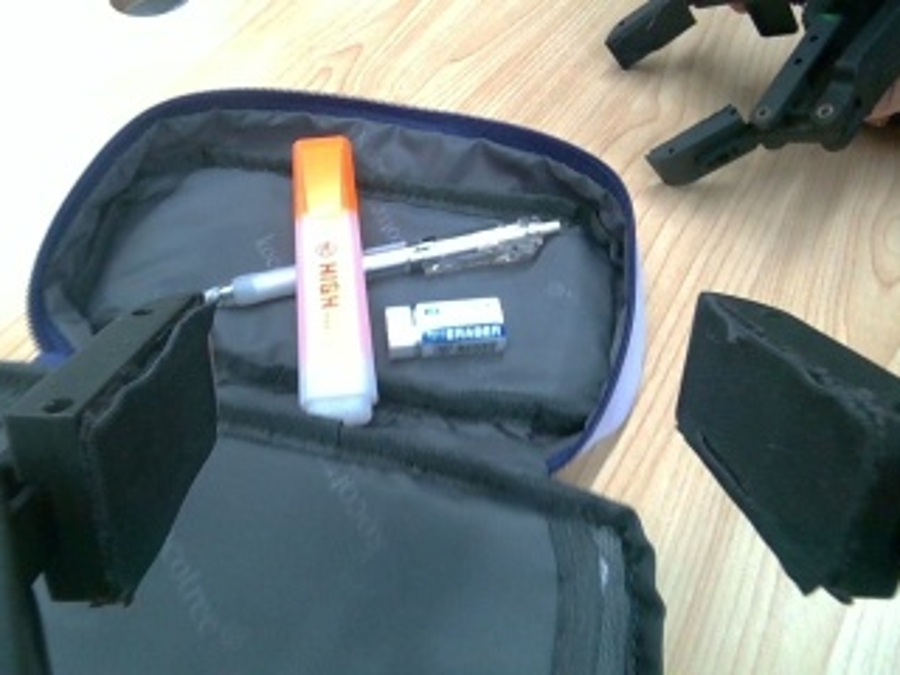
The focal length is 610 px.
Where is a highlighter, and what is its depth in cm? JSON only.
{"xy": [338, 378], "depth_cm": 19.4}
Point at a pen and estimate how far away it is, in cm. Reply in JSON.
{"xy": [504, 246], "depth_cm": 24.5}
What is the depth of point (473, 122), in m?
0.254
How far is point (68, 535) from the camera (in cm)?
7.2
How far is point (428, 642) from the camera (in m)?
0.164
